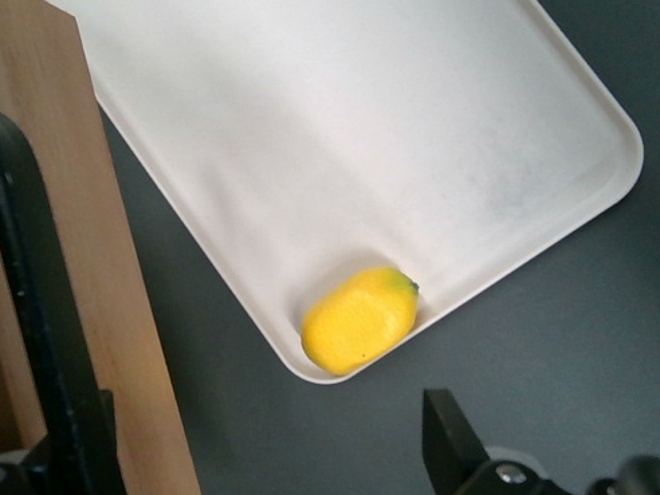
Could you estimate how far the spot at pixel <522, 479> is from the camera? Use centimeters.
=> 9.7 centimeters.
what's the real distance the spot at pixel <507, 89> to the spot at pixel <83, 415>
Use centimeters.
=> 30.4 centimeters.
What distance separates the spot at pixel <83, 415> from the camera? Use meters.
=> 0.107 meters.
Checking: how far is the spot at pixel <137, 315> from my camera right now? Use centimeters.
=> 20.2 centimeters.
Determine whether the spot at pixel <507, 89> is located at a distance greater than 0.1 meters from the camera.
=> Yes.
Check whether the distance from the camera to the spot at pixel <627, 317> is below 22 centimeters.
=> No.
